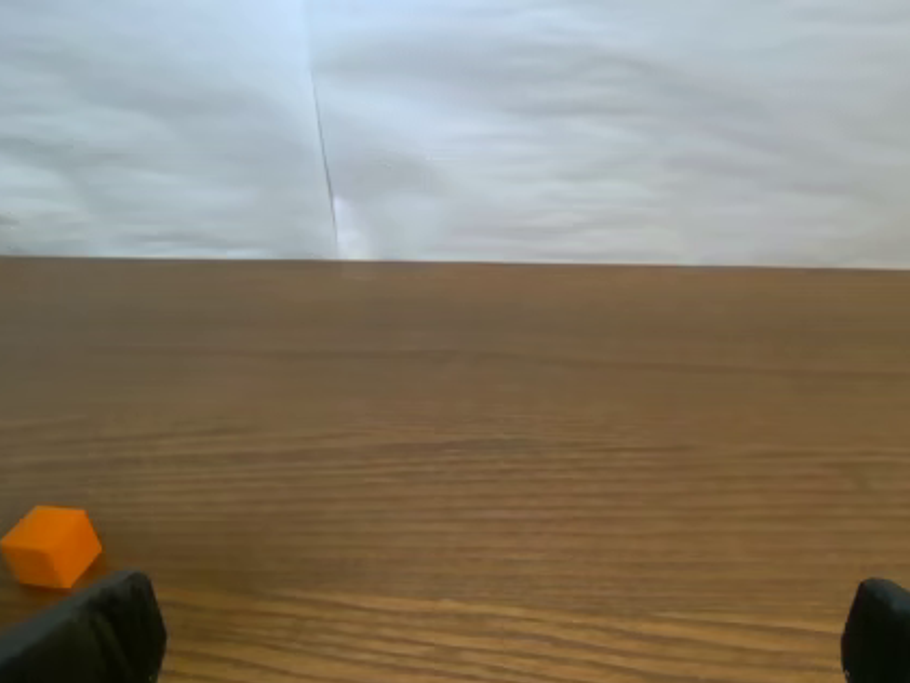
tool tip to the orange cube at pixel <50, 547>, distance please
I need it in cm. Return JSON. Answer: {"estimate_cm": 30.0}
